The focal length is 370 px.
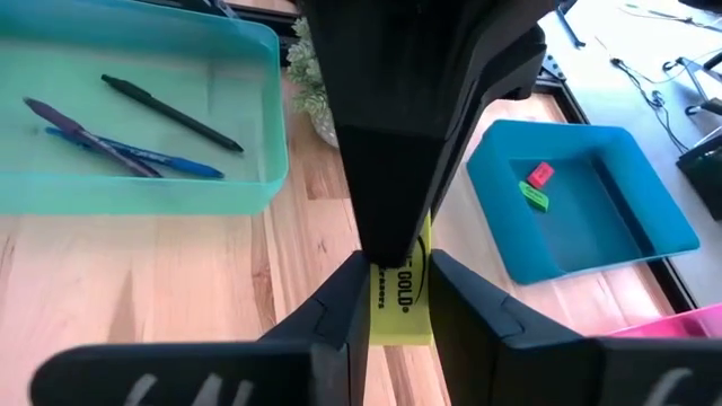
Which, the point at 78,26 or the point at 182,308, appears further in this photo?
the point at 78,26

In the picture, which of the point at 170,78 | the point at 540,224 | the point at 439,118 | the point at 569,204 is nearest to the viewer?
the point at 439,118

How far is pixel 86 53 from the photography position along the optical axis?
349 mm

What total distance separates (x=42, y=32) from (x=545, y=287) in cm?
56.2

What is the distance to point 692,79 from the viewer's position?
3.051 metres

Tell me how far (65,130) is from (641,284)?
65.0cm

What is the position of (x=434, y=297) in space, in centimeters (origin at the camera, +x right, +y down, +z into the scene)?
(1.7, 2.4, 9.3)

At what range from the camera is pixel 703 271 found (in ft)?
6.562

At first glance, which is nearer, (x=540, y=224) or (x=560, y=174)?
(x=540, y=224)

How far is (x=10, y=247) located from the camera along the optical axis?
259mm

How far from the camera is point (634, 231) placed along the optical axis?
0.505m

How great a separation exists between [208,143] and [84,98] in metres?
0.113

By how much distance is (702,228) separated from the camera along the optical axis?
86.70 inches

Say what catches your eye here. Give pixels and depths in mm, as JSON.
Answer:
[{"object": "spiky green plant", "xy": [306, 78], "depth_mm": 322}, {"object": "yellow eraser", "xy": [402, 296], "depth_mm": 99}]

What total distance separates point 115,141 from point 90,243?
0.316 feet

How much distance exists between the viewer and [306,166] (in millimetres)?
378

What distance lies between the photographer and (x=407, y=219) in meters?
0.085

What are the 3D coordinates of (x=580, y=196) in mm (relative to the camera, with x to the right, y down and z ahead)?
(298, -10, 511)
